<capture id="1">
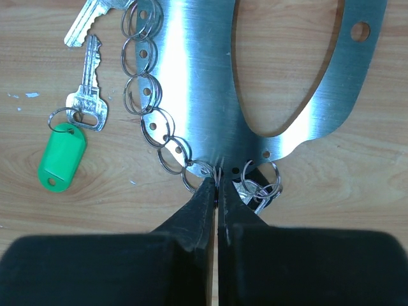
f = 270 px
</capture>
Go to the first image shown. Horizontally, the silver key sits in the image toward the left.
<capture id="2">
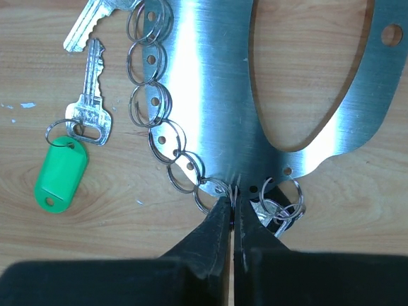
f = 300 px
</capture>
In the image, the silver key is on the left.
